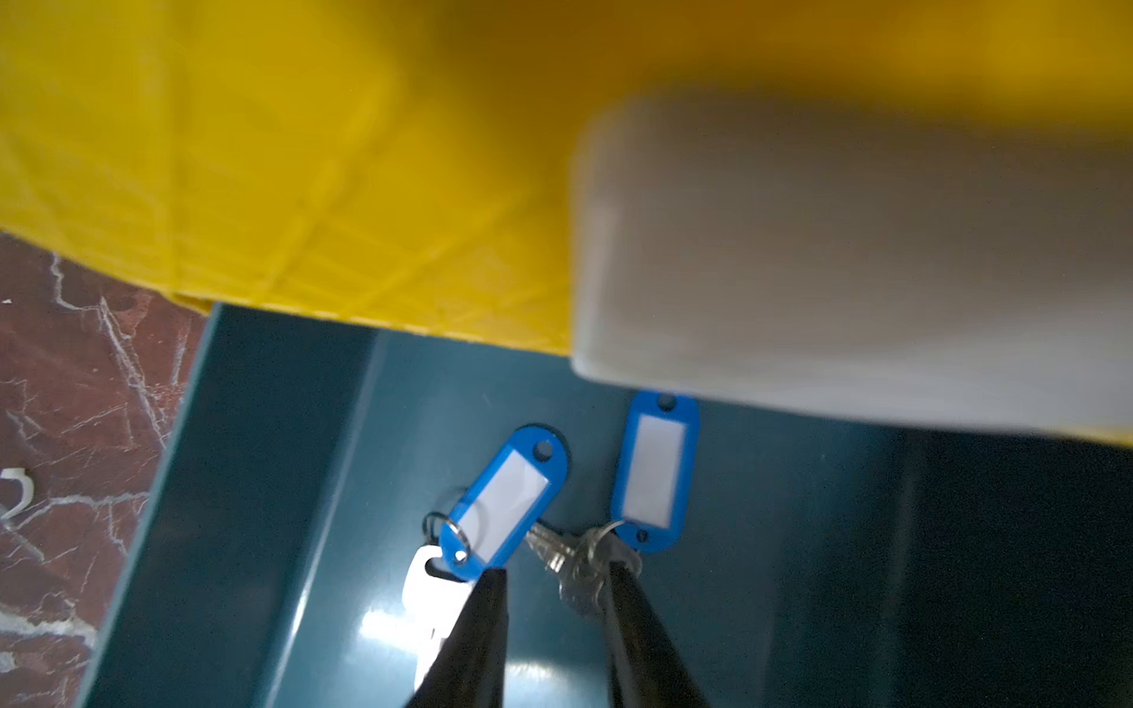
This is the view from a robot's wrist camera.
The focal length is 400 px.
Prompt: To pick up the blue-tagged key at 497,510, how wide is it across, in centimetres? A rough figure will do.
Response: 2 cm

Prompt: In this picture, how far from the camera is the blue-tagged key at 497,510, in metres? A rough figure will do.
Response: 0.13 m

